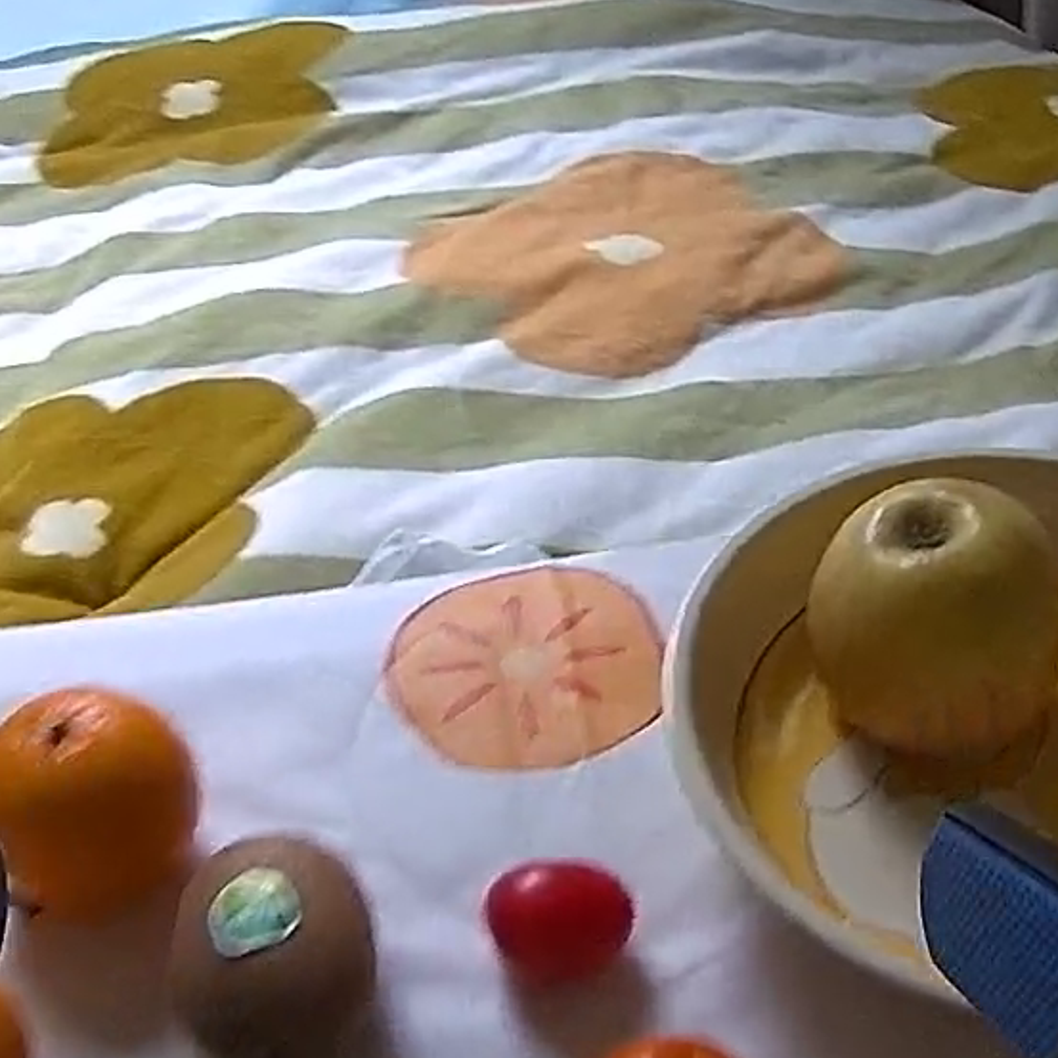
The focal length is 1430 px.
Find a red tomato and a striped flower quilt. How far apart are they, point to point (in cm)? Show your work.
Red tomato: at (557, 921), depth ≈ 32.4 cm
Striped flower quilt: at (198, 324), depth ≈ 93.0 cm
Offset in the image plane ≈ 29.1 cm
Depth offset = 93.0 − 32.4 = 60.6 cm
Total distance = √(offset in the image plane² + depth offset²) = √(29.1² + 60.6²) = 67.2 cm
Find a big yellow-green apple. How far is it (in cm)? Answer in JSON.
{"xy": [936, 615], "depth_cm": 34.0}
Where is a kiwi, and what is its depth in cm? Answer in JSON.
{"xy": [270, 946], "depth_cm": 30.7}
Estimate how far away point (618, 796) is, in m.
0.38
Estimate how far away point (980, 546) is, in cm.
34.4
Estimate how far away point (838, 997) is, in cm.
31.9
